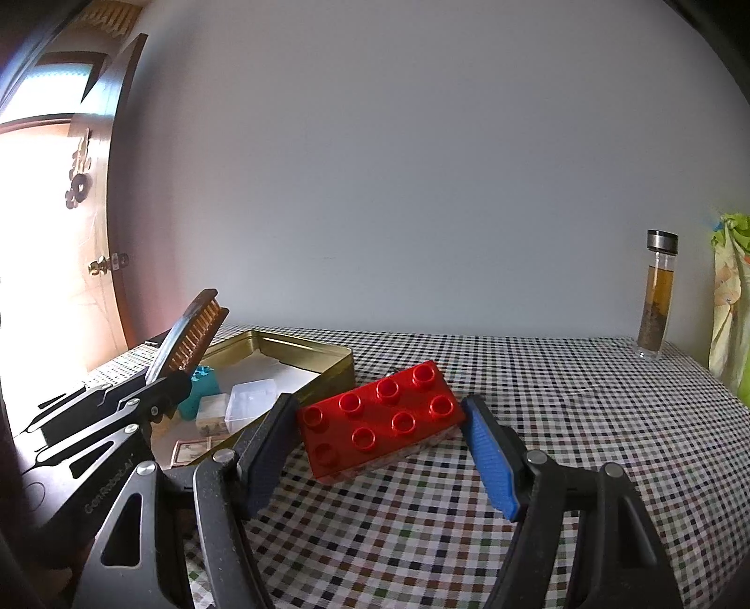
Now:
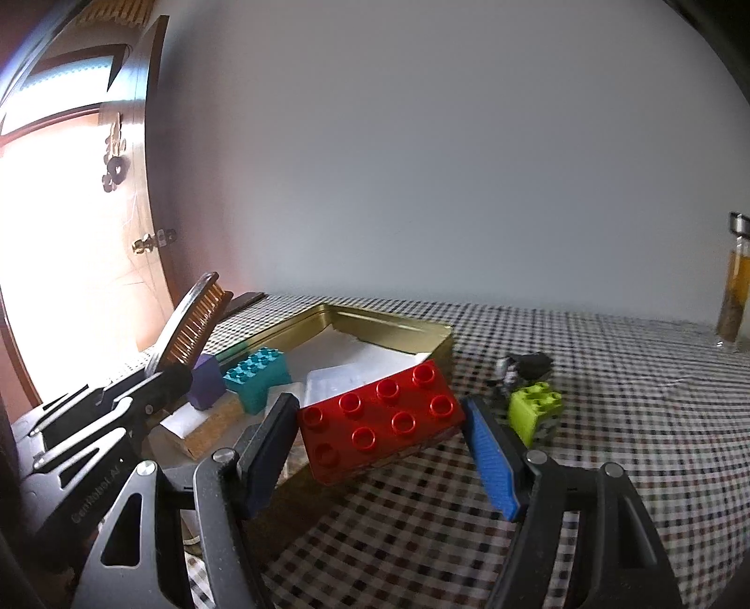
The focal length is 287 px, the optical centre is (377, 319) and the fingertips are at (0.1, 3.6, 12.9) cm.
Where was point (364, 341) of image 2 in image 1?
[285, 363]
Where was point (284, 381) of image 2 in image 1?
[213, 392]
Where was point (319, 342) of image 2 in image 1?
[248, 363]
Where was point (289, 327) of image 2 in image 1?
[222, 349]
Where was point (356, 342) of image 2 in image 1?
[278, 364]
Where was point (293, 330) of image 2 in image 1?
[226, 352]
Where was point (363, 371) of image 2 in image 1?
[280, 386]
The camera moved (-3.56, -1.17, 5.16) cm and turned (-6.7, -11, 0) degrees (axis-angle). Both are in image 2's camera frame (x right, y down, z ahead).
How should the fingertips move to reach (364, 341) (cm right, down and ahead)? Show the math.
Match in image 1: (285, 363)
Lens distortion: too large to triangulate
Depth ≈ 34.7 cm
Right of the camera = (x − centre x) × depth ÷ focal length = (364 − 377) × 34.7 ÷ 287 = -1.6 cm
Down from the camera = (y − centre y) × depth ÷ focal length = (341 − 319) × 34.7 ÷ 287 = 2.7 cm
From the fingertips = (right, down, depth) − fingertips = (-1.6, 2.7, 34.7) − (0.1, 3.6, 12.9) = (-1.7, -0.9, 21.8) cm
If I closed now, would that point be between the fingertips? no
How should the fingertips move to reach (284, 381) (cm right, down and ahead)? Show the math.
Match in image 1: (213, 392)
Lens distortion: too large to triangulate
Depth ≈ 27.4 cm
Right of the camera ≈ -9.3 cm
Down from the camera ≈ 6.3 cm
From the fingertips = (right, down, depth) − fingertips = (-9.3, 6.3, 27.4) − (0.1, 3.6, 12.9) = (-9.4, 2.7, 14.5) cm
If I closed now, would that point be between the fingertips? no
